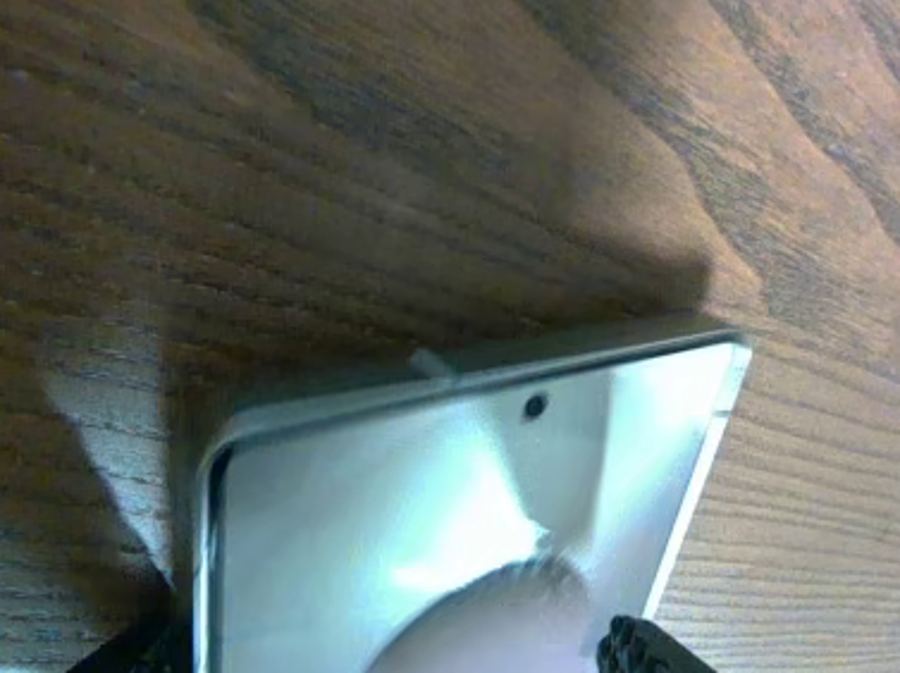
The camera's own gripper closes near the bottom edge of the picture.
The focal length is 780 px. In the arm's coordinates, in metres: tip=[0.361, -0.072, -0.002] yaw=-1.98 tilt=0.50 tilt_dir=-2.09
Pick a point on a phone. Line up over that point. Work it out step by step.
Phone: pixel (447, 504)
Spot straight below the gripper: (362, 627)
Gap right in the image ≈ 0.012 m
Gap up in the image ≈ 0.016 m
Image right, in the arm's axes = (cos(yaw), sin(yaw)) = (cos(-1.98), sin(-1.98)) = (-0.398, -0.917)
Image up, in the arm's axes = (-sin(yaw), cos(yaw)) = (0.917, -0.398)
Move = gap right × image right + gap up × image up = 0.012 × (-0.398, -0.917) + 0.016 × (0.917, -0.398) = (0.010, -0.017) m
New position = tip + move = (0.361, -0.072) + (0.010, -0.017) = (0.371, -0.089) m
Distance to move = √(0.010² + (-0.017)²) = 0.01972 m
Lined up to begin with (within 0.02 m)? 0.01972 < 0.02, so yes
